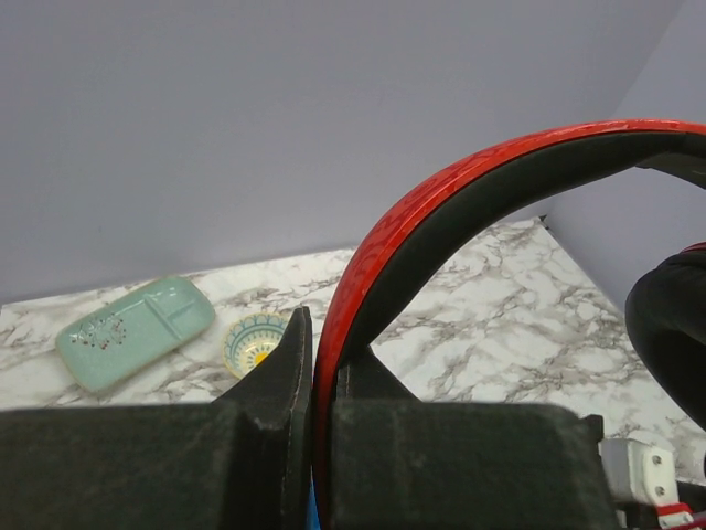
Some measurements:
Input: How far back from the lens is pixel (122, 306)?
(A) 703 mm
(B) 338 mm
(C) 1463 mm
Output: A
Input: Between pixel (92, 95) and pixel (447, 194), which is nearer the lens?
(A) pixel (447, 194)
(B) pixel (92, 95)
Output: A
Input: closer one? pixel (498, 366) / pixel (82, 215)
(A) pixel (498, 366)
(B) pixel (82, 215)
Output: B
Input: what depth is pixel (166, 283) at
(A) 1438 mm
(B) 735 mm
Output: B
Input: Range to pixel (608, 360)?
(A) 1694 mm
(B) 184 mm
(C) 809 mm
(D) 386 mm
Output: C
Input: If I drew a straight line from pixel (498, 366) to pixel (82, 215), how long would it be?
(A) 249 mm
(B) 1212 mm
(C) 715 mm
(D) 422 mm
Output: C
